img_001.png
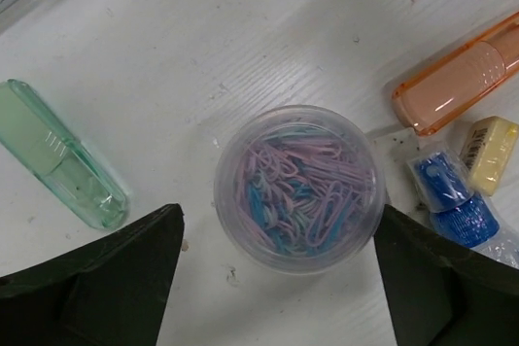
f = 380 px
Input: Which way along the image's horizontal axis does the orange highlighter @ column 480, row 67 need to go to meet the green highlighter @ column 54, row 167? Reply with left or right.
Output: left
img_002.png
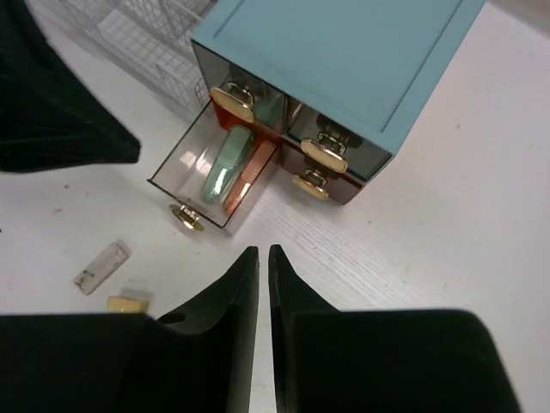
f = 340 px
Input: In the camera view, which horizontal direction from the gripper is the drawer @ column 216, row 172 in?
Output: left
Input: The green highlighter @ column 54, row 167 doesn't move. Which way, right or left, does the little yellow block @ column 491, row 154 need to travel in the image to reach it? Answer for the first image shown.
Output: left
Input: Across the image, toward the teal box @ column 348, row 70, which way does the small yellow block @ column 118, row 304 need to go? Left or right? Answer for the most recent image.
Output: right
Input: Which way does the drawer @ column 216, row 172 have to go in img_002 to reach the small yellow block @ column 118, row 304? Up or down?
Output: down
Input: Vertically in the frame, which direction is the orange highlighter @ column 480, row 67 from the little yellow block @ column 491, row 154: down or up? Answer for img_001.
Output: up
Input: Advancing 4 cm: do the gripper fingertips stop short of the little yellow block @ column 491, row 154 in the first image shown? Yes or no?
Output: no
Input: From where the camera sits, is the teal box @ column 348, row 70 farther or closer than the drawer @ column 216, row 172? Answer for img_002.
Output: closer
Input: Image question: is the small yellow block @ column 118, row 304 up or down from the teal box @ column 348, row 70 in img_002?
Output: down
